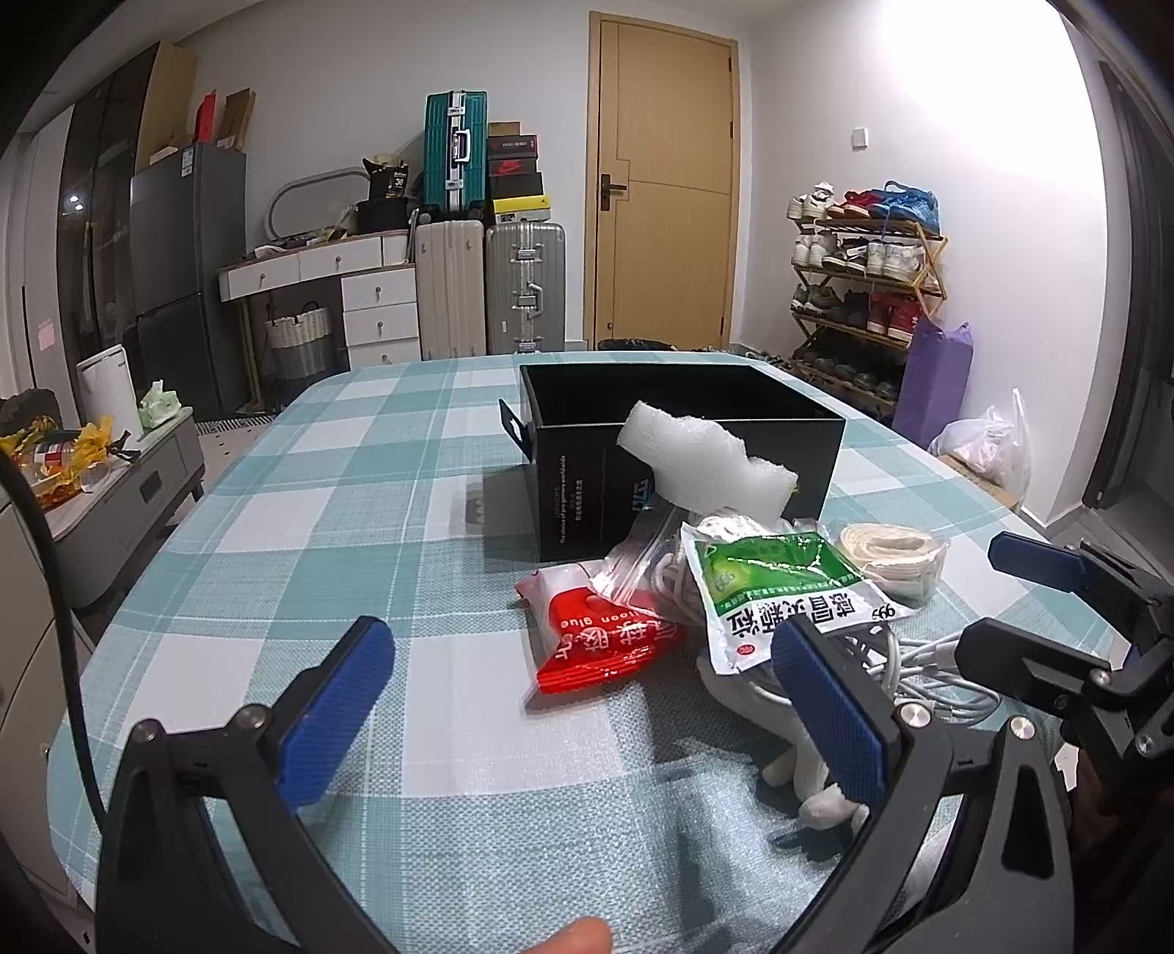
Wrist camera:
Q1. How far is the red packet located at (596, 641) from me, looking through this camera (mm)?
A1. 155mm

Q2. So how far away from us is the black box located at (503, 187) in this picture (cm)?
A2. 166.2cm

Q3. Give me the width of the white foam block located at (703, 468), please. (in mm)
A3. 40mm

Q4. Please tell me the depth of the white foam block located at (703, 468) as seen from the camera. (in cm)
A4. 19.2cm

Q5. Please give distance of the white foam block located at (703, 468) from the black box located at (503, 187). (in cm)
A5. 202.7cm

